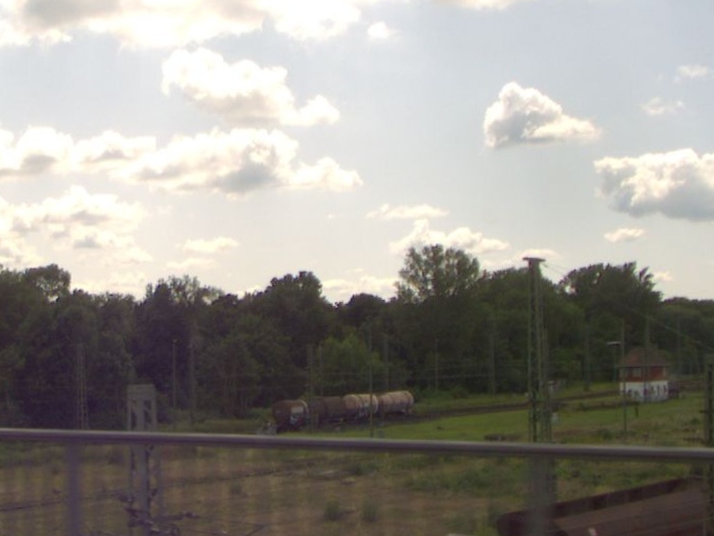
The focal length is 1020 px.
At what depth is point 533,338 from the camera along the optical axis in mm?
58200

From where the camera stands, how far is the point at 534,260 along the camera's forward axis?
58.0 metres

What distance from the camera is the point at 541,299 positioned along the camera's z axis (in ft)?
191

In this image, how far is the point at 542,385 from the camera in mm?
57308

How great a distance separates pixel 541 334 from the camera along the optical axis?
57.7 meters

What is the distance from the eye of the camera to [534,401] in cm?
5743

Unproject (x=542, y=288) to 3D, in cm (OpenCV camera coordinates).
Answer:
(931, 123, 5819)

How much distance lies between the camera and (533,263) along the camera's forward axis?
2285 inches

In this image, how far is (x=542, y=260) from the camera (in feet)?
193

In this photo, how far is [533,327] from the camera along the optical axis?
58218 mm
